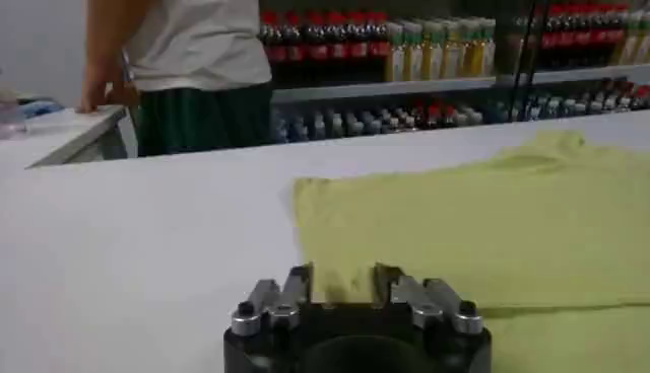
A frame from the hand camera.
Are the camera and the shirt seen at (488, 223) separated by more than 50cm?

No.

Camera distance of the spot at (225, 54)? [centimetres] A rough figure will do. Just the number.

72

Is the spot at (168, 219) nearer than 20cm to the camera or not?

No.

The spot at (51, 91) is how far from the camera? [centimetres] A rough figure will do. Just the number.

157

